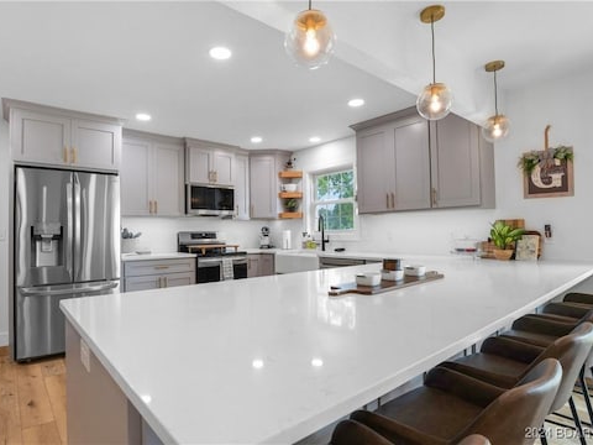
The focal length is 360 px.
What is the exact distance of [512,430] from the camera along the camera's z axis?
68cm

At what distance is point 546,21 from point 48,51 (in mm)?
3101

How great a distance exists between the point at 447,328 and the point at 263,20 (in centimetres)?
141

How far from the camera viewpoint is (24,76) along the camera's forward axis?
8.64 feet

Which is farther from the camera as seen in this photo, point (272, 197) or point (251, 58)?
point (272, 197)

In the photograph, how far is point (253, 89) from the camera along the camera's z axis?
304cm

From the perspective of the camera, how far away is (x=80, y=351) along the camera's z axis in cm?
122

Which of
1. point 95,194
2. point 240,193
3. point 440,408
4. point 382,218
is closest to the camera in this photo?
point 440,408

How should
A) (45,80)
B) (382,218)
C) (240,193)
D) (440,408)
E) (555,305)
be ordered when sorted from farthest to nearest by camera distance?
(240,193) → (382,218) → (45,80) → (555,305) → (440,408)

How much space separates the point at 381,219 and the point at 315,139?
52.9 inches

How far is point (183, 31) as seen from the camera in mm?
2143

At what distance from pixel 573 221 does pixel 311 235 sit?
9.60 ft

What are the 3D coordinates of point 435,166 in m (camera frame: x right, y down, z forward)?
(1.30, -0.53, 3.49)

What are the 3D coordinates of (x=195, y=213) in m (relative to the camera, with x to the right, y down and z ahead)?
(-1.29, -0.12, 4.56)

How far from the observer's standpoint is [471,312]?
4.02 feet

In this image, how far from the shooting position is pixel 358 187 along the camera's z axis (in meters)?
4.17

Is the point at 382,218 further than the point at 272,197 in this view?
No

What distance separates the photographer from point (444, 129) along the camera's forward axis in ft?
11.2

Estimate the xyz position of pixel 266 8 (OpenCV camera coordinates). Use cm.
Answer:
(-13, -90, 152)

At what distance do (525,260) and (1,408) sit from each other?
3951mm

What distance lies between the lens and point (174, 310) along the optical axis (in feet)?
4.16

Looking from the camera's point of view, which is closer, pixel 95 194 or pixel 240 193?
pixel 95 194

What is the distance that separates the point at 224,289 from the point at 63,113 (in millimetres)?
2853
